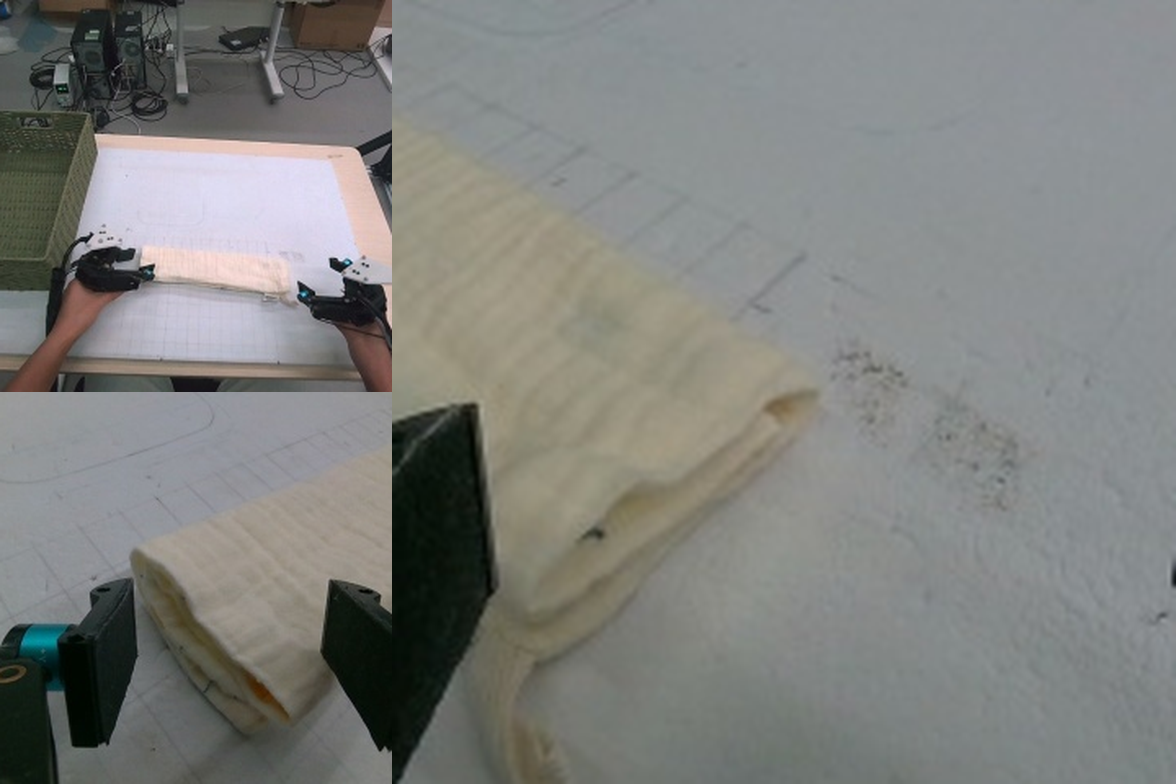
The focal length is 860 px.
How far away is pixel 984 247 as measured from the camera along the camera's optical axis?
0.235 meters

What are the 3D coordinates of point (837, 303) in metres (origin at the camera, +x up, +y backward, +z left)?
(0.022, -0.215, -0.013)

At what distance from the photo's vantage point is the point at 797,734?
0.143 meters

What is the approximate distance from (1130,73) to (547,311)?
230 mm

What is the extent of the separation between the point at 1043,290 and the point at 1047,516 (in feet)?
0.234

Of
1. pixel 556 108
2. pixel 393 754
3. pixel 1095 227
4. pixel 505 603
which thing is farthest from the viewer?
pixel 556 108

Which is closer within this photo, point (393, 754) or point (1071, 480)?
point (393, 754)

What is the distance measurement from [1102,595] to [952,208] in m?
0.122

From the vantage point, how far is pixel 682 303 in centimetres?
18.3

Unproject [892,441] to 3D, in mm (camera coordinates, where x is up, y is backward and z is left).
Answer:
(-11, -187, -23)

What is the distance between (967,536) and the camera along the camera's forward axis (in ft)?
0.565

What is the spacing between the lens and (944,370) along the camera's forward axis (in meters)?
0.203

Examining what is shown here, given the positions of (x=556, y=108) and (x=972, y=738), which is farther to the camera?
(x=556, y=108)

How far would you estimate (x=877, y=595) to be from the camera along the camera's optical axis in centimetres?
16.2

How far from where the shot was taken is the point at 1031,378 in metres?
0.203

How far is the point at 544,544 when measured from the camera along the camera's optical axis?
14.4 cm

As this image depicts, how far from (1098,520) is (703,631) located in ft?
0.274

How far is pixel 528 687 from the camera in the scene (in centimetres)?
14.4

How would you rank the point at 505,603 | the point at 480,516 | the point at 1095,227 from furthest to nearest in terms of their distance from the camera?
the point at 1095,227 > the point at 505,603 > the point at 480,516

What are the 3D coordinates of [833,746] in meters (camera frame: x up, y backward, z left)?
(-0.059, -0.142, -0.008)

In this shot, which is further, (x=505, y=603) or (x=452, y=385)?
(x=452, y=385)

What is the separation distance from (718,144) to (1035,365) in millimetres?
117

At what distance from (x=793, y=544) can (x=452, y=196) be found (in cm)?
11.7
